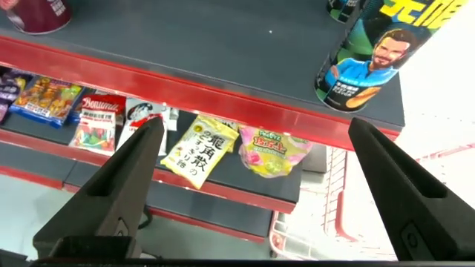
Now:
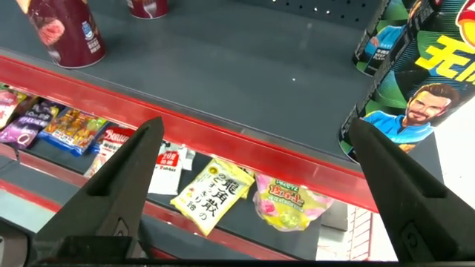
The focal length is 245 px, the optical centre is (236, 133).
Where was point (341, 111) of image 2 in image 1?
[317, 61]
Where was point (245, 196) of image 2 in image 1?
[231, 150]
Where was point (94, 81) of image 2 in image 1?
[67, 47]
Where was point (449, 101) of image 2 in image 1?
[408, 45]
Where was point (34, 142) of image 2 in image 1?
[6, 117]
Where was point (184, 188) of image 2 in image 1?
[172, 148]
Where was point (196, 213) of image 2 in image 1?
[186, 170]
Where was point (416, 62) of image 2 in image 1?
[381, 10]
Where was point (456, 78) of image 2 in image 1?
[413, 24]
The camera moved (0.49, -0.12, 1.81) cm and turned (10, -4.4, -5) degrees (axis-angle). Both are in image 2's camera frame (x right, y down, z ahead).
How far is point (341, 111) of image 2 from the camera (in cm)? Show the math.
Same point in image 1: (317, 61)
Lens distortion: small
Corrected for the turn = (317, 61) rotated by (-10, 4.4, 5) degrees = (340, 112)
Parallax in x = 340 - 341 = -1 px, too small to triangulate
Depth by eye ≈ 29.3 cm
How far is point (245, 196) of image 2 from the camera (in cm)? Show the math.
Same point in image 1: (231, 150)
Lens distortion: small
Corrected for the turn = (231, 150) rotated by (-10, 4.4, 5) degrees = (247, 194)
Parallax in x = 247 - 245 = 2 px, too small to triangulate
Depth by eye ≈ 67.3 cm
